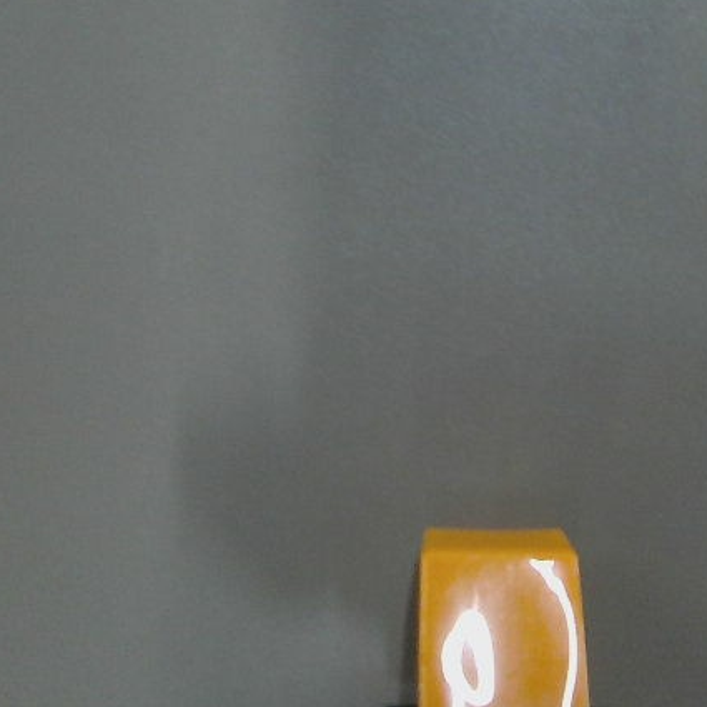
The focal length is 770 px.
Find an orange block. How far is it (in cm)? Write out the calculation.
Location: (499, 641)
Opposite edges: (420, 632), (583, 632)
Span in the image = 583 - 420 = 163 px
Physical span ≈ 3.1 cm
Distance from the camera = focal length * physical span / span in the image = 770 * 3.1 / 163 = 14.6 cm
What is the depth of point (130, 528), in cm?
18.1
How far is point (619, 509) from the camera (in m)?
0.178
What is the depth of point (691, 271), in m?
0.178
